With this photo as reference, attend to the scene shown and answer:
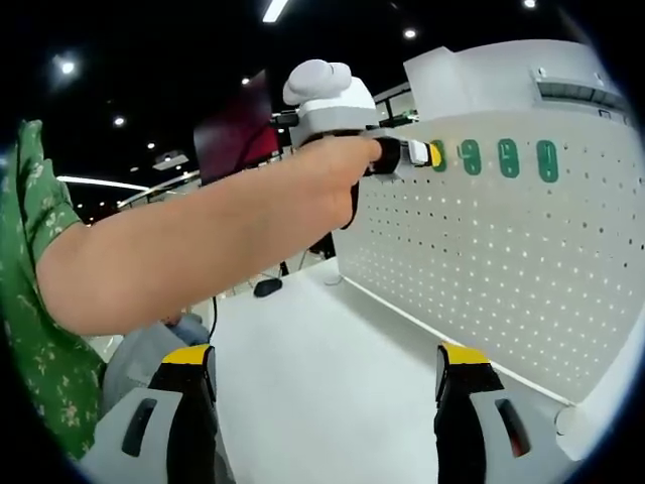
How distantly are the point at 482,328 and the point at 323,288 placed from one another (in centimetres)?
44.2

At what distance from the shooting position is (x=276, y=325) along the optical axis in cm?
48.7

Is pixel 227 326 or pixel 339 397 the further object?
pixel 227 326

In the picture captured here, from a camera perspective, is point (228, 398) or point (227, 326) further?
point (227, 326)

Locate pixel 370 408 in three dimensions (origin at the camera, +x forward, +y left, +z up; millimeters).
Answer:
(245, -66, -236)

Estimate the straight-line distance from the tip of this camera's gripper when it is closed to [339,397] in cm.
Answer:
23.3

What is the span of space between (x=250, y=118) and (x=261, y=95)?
0.335ft

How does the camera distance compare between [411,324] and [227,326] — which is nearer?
[411,324]

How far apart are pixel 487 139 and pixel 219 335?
0.655 metres

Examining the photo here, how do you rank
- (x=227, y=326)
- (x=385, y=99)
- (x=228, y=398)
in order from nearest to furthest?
(x=228, y=398) < (x=227, y=326) < (x=385, y=99)

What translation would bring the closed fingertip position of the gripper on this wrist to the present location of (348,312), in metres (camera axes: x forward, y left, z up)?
(0.362, -0.042, -0.094)

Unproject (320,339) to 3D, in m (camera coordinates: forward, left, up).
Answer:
(0.419, 0.010, -0.188)

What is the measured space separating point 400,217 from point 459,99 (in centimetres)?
254.1

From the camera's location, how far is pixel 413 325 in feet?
1.290

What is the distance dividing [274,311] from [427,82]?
2945mm

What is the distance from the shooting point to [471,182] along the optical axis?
0.702 ft

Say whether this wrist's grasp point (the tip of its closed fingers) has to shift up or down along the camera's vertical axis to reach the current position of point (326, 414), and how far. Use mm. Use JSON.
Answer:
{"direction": "down", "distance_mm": 192}

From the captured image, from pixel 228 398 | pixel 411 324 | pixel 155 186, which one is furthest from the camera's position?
pixel 155 186

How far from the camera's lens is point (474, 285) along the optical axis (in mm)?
255

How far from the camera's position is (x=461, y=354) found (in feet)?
0.262

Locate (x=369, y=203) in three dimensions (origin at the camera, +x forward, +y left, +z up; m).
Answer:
(0.421, -0.089, 0.094)

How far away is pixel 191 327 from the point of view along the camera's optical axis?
88.3 cm

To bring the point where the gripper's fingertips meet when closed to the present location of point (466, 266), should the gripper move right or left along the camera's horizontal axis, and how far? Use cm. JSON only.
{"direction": "right", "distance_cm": 19.3}

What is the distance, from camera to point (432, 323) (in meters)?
0.355

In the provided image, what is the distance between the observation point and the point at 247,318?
53.5 cm

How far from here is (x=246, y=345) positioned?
1.407ft

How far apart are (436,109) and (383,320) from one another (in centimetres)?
269.7
